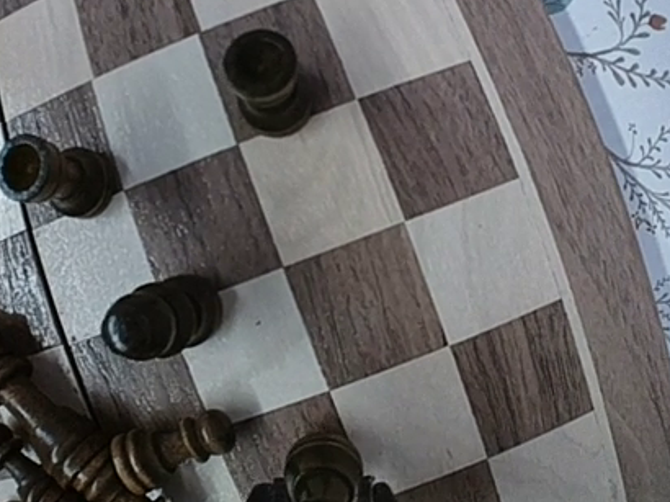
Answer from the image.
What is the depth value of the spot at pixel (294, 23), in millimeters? The depth is 127 millimeters.
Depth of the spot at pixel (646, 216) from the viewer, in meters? Close to 0.151 meters.
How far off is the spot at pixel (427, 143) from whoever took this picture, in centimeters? 12.7 centimeters or so.
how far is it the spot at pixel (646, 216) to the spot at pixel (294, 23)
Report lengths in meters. Somewhere around 0.116 meters.
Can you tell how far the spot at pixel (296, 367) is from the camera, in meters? About 0.127 meters from the camera.
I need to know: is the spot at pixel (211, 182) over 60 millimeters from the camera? Yes
